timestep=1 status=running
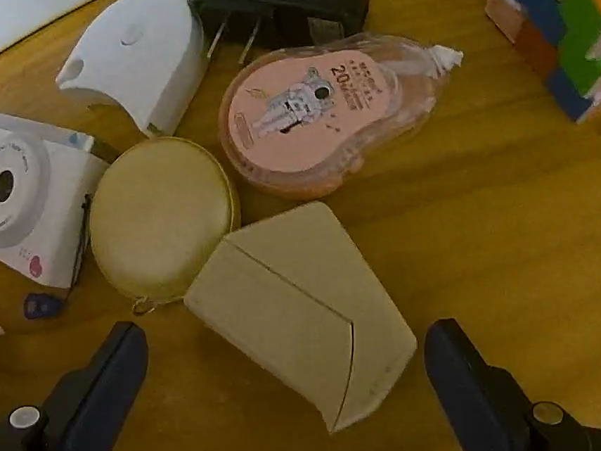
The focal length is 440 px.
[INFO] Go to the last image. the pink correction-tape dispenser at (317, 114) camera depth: 13 cm.
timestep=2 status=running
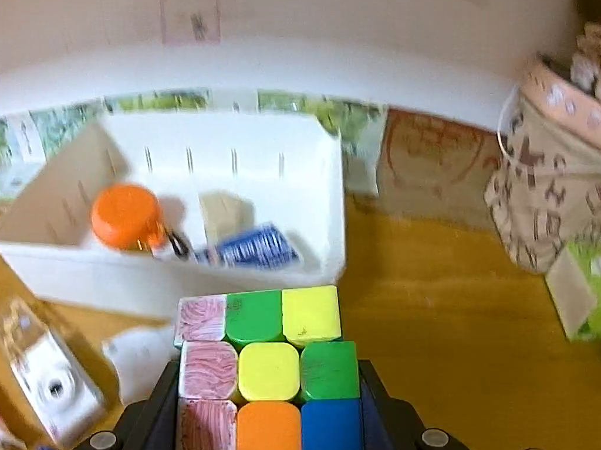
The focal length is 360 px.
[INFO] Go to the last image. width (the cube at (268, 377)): 2 cm.
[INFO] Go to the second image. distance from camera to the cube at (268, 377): 10 cm.
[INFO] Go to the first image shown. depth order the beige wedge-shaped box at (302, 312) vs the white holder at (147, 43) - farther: The white holder.
